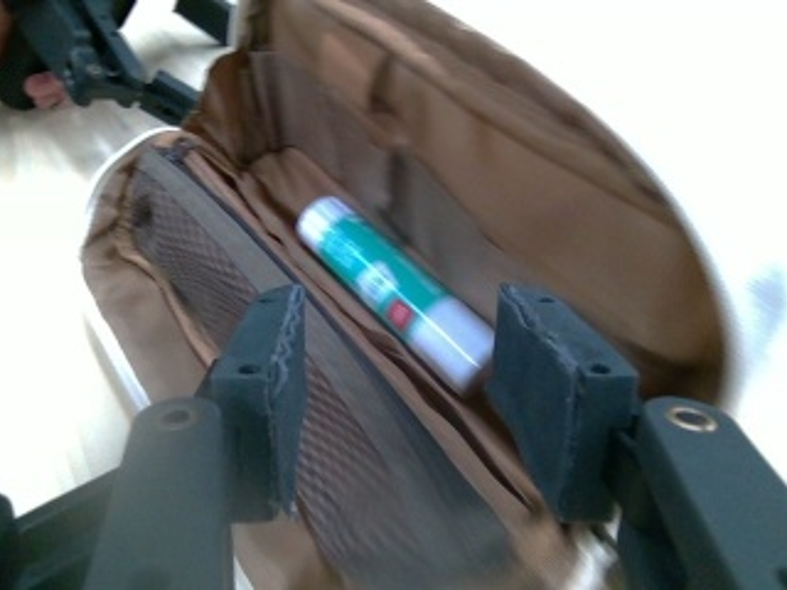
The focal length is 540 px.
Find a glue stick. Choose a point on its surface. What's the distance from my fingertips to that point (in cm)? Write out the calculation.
Where the fingertips would meet: pixel (398, 325), depth ≈ 11.2 cm
Glue stick: pixel (431, 320), depth ≈ 18.1 cm
Forward = object depth - fingertip depth = 18.1 - 11.2 = 6.9 cm
Right of the fingertips ≈ 1.7 cm
Down from the fingertips ≈ 0.2 cm
Straight-line distance = √(forward² + right² + down²) = √(6.9² + 1.7² + 0.2²) = 7.1 cm
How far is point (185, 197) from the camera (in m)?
0.202
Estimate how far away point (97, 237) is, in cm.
22.3
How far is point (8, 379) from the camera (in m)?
0.219
